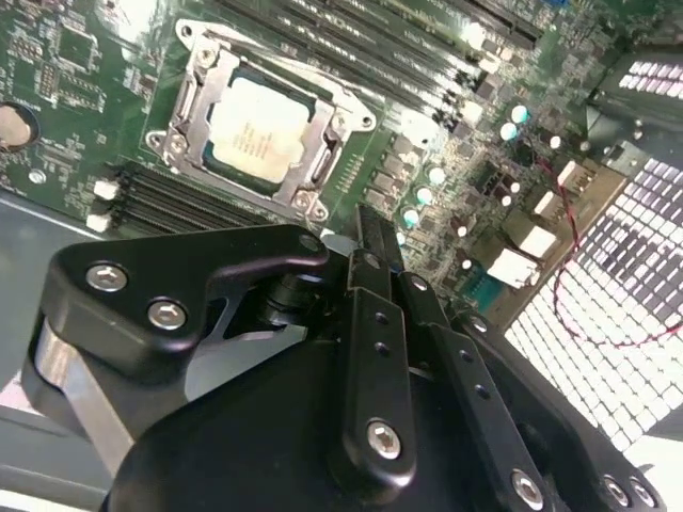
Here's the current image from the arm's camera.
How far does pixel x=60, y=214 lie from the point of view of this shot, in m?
Pixel x=60, y=214 sits about 0.239 m away.

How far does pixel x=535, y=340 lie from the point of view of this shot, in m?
Pixel x=535, y=340 sits about 0.214 m away.

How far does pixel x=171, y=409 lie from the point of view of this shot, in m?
Pixel x=171, y=409 sits about 0.066 m away.

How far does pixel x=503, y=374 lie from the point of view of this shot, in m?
Pixel x=503, y=374 sits about 0.103 m away.

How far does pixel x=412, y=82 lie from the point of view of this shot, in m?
Pixel x=412, y=82 sits about 0.208 m away.

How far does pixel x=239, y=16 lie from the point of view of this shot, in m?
Pixel x=239, y=16 sits about 0.193 m away.

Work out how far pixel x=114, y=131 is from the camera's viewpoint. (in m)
Depth: 0.219 m.

